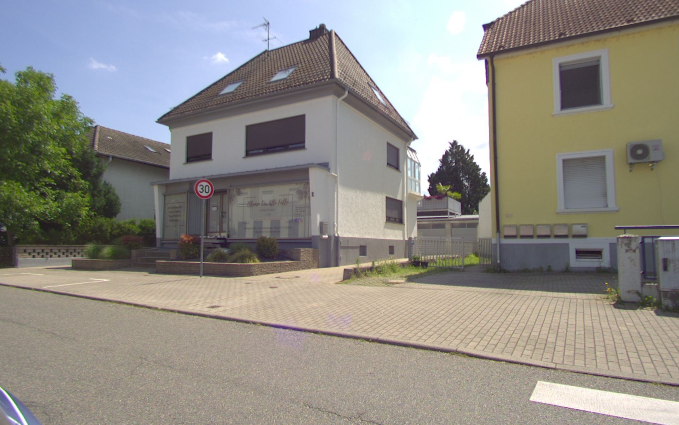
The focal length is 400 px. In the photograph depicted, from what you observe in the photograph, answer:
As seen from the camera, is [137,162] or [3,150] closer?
[3,150]

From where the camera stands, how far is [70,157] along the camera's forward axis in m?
23.6

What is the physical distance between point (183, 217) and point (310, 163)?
7.21 metres

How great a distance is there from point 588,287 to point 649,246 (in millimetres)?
1920

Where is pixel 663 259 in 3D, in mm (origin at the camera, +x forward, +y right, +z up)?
(6727, 5391, -768)

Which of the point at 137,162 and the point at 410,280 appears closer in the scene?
the point at 410,280

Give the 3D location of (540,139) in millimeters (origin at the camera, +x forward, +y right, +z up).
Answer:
(12920, 6436, 2254)

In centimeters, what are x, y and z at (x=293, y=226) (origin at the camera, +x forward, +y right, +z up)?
(1656, -190, -54)

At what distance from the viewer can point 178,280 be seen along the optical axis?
11530mm

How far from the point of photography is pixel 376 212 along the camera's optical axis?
20268 mm

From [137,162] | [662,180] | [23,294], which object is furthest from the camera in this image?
[137,162]

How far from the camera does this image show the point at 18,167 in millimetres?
19636

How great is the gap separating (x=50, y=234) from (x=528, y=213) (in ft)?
70.1

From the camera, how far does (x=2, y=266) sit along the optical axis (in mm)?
18624

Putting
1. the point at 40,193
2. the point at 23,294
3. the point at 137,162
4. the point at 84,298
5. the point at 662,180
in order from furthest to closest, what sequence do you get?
the point at 137,162
the point at 40,193
the point at 662,180
the point at 23,294
the point at 84,298

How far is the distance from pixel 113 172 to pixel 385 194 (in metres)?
17.4

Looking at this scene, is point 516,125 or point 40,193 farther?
point 40,193

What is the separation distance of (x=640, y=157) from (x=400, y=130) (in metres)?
12.8

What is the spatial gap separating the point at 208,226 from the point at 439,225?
23.7 metres

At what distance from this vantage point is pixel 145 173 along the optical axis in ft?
90.0

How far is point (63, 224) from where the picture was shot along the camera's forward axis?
68.1ft

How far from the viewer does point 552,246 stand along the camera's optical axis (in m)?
12.5

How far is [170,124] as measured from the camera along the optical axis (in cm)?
2139
